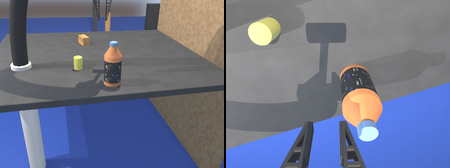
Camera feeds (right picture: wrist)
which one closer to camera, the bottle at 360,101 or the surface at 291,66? The bottle at 360,101.
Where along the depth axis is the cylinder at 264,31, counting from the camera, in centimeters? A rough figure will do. 28 centimeters.
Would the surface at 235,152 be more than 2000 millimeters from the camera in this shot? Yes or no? No.
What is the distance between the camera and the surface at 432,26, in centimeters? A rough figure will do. 34 centimeters.
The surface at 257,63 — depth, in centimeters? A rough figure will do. 37 centimeters.
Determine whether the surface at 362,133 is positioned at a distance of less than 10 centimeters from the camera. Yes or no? No.
